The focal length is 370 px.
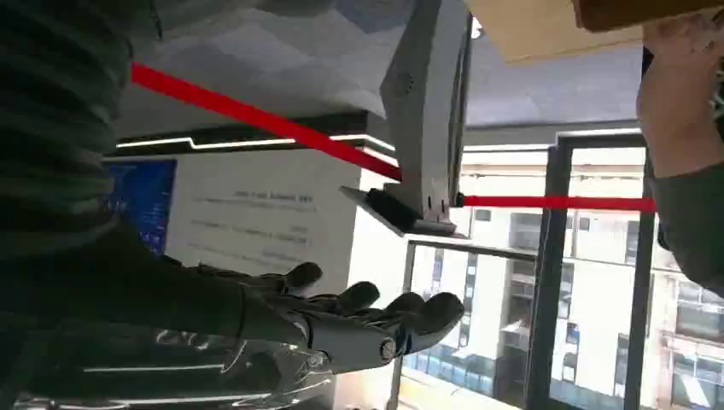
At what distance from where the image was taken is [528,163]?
10.954ft

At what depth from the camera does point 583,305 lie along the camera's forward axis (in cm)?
299.1

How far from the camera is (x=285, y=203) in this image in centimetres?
357.5

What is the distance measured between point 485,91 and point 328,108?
1.323 meters

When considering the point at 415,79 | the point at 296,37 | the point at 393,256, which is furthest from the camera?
the point at 393,256

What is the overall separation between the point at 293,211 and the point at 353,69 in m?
1.586

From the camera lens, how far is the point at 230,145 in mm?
4136

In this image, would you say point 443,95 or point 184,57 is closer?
point 443,95

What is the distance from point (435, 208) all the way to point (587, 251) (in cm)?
240.3

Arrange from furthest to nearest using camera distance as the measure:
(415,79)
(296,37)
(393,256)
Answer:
(393,256) > (296,37) > (415,79)

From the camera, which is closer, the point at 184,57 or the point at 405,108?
the point at 405,108

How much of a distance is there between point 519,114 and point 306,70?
5.354 ft

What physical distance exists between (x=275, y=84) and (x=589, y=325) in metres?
3.136

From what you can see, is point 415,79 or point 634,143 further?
point 634,143

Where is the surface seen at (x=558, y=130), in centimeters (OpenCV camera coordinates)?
(155.6, -61.6, 291.8)

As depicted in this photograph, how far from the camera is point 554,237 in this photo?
3.094 meters

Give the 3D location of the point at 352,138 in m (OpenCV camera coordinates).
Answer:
(-0.092, -0.597, 3.208)

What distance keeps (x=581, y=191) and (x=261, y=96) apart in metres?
2.842

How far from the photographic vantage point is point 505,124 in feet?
10.083

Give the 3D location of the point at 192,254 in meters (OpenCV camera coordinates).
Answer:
(-2.004, 0.556, 4.332)

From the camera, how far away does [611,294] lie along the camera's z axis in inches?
113.92

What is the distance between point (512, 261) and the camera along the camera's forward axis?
3.375 metres

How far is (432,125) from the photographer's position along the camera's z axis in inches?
50.34
